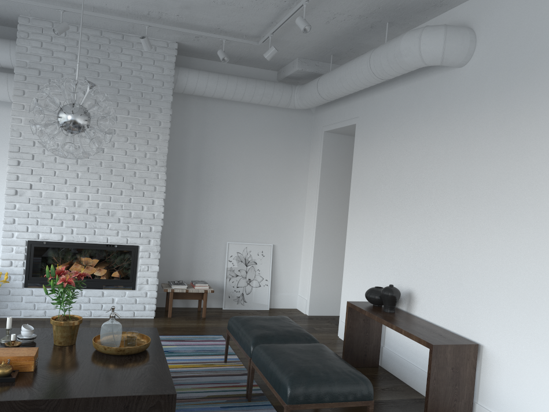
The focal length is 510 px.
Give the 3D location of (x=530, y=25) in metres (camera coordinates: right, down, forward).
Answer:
(1.72, -1.21, 3.41)

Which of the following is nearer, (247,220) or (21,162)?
(21,162)

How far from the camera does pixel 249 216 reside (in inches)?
272

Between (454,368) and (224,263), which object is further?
(224,263)

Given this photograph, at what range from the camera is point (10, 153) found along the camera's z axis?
5.47 metres

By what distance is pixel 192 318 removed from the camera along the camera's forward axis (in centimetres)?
615

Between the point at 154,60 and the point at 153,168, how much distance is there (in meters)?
1.23

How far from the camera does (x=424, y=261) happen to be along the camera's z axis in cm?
437

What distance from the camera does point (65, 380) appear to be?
2920mm

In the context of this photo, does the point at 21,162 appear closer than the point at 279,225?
Yes

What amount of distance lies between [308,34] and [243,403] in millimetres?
3587

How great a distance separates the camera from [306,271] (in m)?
6.94

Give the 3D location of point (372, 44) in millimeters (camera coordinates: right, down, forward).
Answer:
(1037, -1708, 5416)

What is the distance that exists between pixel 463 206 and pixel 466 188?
0.15m

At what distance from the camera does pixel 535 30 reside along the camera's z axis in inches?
132

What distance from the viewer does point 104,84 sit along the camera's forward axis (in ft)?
18.8

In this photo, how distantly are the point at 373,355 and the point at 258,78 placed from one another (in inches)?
153

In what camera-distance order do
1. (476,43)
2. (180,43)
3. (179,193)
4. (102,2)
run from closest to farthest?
(476,43), (102,2), (180,43), (179,193)

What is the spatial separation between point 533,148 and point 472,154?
0.59m

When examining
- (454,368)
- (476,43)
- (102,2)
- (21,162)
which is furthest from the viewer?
(21,162)

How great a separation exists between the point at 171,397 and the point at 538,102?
114 inches

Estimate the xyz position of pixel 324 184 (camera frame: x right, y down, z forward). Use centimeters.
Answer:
(67, -28, 678)

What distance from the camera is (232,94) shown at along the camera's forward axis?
6.32 m
